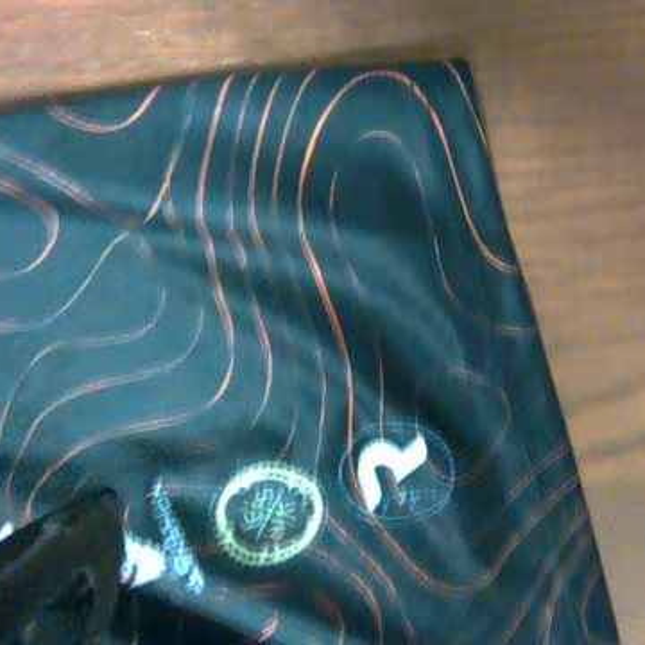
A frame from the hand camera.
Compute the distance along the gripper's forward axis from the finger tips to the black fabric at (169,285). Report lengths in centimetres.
approx. 12.1 cm

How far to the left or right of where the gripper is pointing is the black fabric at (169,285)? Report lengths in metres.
0.076 m to the left

